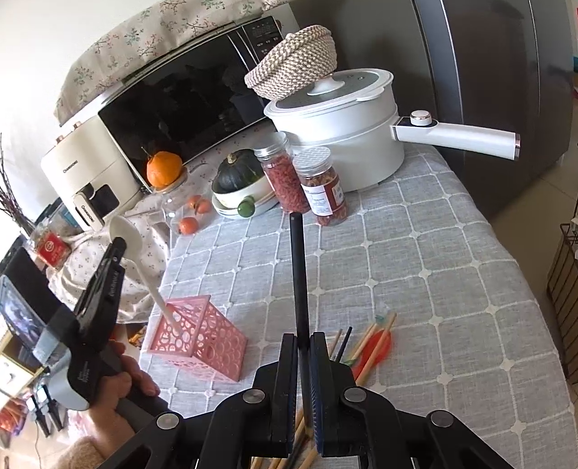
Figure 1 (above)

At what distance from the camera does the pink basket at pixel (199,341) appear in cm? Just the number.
27.3
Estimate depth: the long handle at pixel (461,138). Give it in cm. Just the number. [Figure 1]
33.7
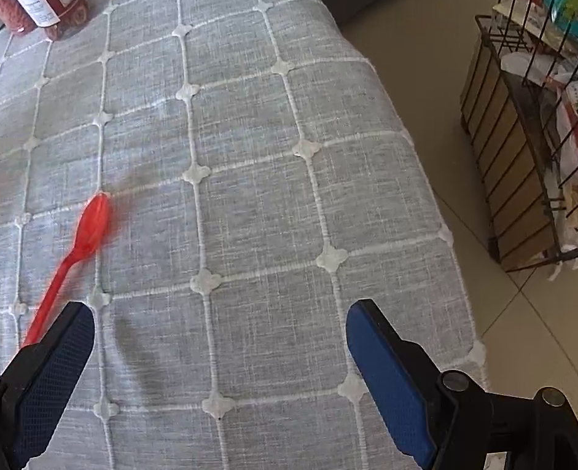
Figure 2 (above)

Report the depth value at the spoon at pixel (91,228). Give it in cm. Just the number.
21.7
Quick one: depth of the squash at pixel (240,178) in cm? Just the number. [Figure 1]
51.9
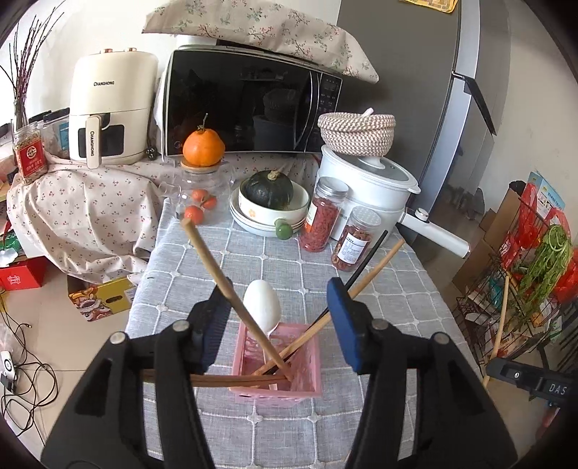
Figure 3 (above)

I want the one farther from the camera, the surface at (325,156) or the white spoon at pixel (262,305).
surface at (325,156)
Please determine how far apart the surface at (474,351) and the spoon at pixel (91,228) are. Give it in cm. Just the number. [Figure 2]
23.9
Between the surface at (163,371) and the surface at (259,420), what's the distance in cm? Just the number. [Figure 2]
6.0
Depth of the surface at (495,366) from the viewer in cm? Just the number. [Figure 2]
46.1
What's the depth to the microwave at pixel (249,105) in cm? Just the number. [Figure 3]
45.4
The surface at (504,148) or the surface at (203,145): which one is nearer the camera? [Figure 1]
surface at (504,148)
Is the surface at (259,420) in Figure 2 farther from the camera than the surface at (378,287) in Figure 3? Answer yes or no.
No.
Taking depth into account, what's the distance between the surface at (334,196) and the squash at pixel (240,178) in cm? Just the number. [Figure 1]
19.7
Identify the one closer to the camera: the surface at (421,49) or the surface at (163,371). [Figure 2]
surface at (163,371)
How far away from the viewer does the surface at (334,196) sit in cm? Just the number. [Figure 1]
41.5
